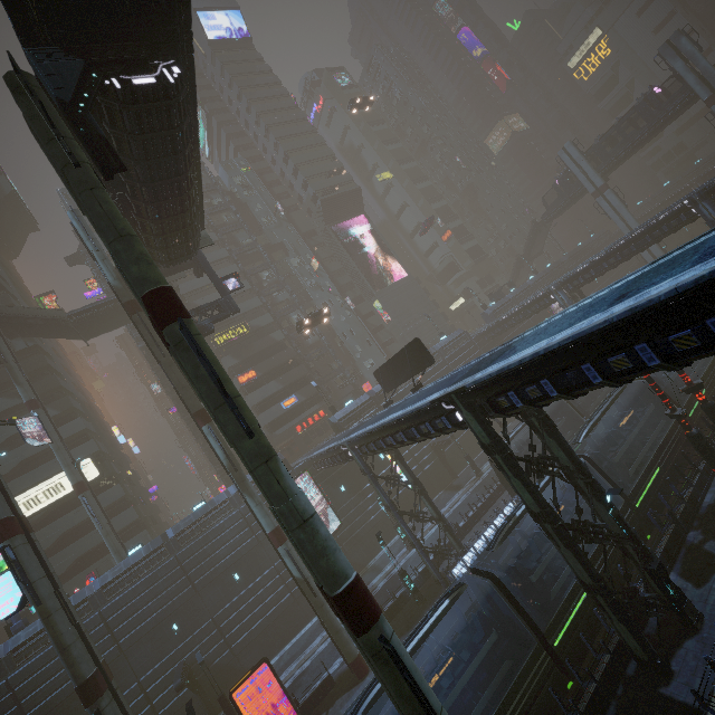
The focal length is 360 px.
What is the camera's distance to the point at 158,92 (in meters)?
13.9

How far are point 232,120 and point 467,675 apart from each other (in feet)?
275

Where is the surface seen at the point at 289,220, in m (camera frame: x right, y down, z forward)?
(-12.14, -24.57, 64.19)

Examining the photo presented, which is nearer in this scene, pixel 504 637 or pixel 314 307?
pixel 504 637

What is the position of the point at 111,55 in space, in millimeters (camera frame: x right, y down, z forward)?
(-8586, -10533, 12461)

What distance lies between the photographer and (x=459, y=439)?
43.9 m

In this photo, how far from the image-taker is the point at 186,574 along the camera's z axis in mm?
30531

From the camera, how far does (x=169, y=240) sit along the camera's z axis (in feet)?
69.8

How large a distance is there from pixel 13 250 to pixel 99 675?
64274 mm

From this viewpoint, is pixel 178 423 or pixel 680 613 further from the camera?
pixel 178 423

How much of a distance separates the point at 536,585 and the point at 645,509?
22.6ft

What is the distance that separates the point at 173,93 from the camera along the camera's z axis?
14.4 m

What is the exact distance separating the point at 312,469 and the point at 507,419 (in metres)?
27.2

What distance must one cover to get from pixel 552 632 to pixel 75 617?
2364cm

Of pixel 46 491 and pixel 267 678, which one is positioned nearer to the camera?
pixel 267 678

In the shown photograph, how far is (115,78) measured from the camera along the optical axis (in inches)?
528

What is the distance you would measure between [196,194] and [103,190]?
40.4 ft

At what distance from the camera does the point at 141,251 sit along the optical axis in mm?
9820

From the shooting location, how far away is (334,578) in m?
8.60

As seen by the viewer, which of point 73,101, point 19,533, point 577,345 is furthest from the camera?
point 19,533

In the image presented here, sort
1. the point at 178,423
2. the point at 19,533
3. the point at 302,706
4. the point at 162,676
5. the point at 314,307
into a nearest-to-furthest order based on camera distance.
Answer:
the point at 19,533, the point at 302,706, the point at 162,676, the point at 314,307, the point at 178,423

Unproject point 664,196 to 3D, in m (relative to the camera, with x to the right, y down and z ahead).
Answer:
(66.91, -35.22, 78.00)

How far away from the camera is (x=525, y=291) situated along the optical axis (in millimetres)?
58219
